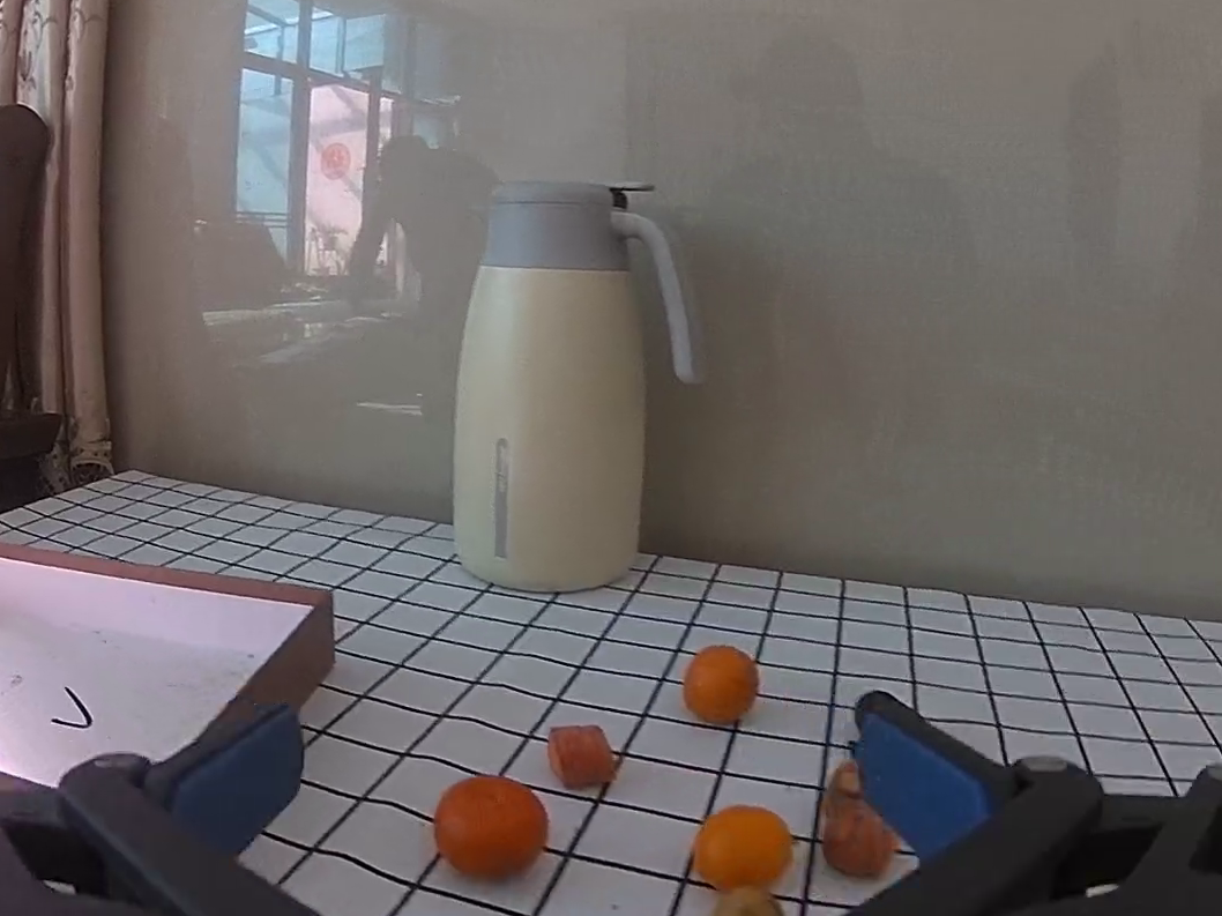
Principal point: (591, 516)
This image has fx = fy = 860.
1. Please state where the cream thermos jug is relative to the camera as three numbers (x, y, z) in inches, using axes x forward, y left, z up.
(21.5, 0.9, 3.5)
